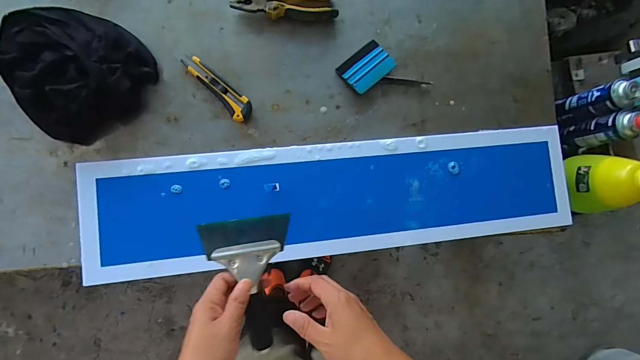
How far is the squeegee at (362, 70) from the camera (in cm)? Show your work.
Opposite edges: (346, 84), (386, 51)
True size across the line of sight ≈ 9.8 cm
Apparent size = √((386 - 346)² + (84 - 51)²) = 52 px
Focal length ≈ 330 px
Distance = focal length · true size / apparent size = 330 · 9.8 / 52 = 62.2 cm
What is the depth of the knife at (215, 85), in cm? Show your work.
Opposite edges: (185, 55), (247, 121)
True size across the line of sight ≈ 15.8 cm
Apparent size = √((247 - 185)² + (121 - 55)²) = 91 px
Distance = focal length · true size / apparent size = 330 · 15.8 / 91 = 57.3 cm
